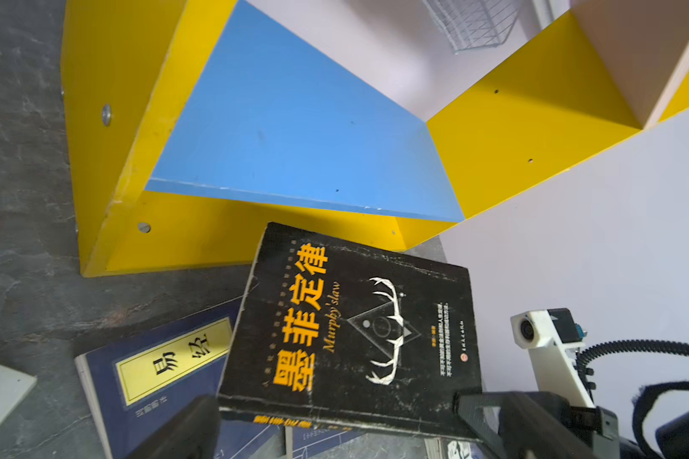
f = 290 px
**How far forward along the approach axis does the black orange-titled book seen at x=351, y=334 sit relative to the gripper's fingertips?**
5 inches.

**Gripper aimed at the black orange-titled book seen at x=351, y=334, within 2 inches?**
Nope.

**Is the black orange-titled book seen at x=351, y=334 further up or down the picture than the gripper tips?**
Up.

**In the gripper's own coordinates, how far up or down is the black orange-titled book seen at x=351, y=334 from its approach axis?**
Down 3 inches.

